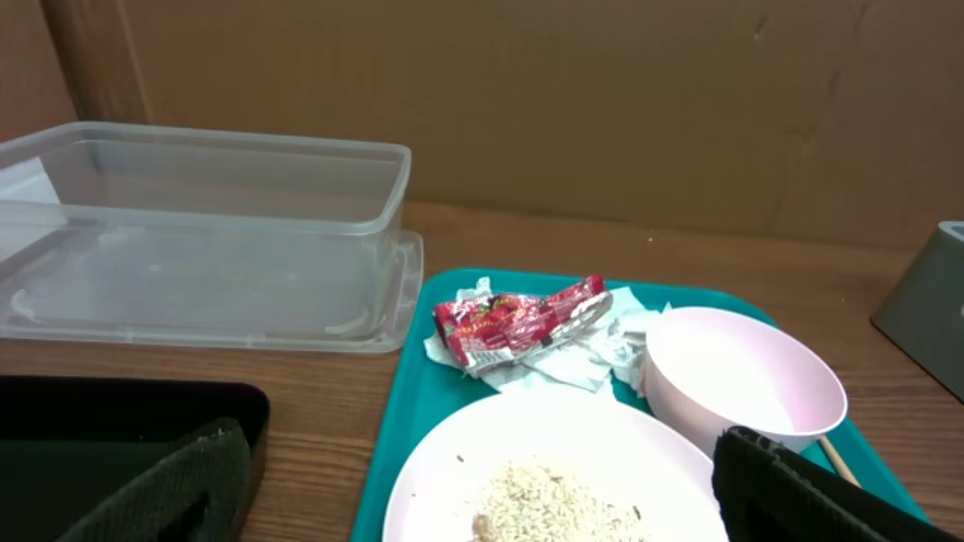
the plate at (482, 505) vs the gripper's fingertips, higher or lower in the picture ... lower
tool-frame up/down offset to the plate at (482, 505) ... down 15 cm
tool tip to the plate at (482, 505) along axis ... 11 cm
